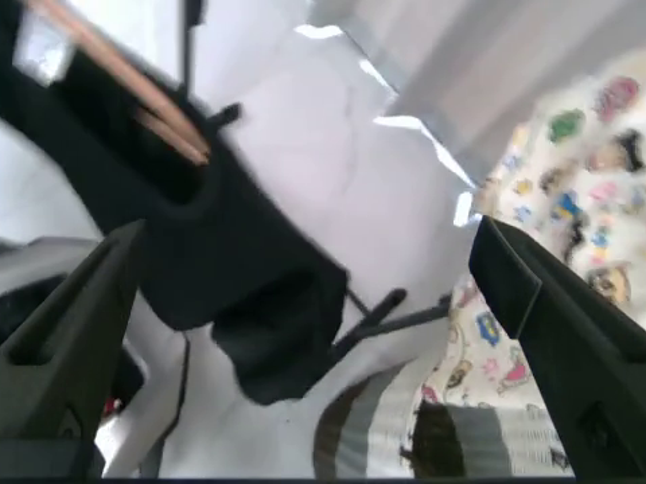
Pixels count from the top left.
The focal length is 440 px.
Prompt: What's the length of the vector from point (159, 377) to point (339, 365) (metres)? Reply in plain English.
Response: The distance separating point (159, 377) and point (339, 365) is roughly 0.54 m.

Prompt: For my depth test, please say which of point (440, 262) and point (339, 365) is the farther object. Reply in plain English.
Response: Of point (440, 262) and point (339, 365), the camera is farther from point (440, 262).

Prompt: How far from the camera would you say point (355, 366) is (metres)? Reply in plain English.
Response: The estimated depth of point (355, 366) from the camera is 1.23 m.

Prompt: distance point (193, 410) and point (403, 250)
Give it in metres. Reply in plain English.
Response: Taking depth into account, point (193, 410) and point (403, 250) are 0.77 m apart.

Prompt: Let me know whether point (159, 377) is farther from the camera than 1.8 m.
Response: Nope

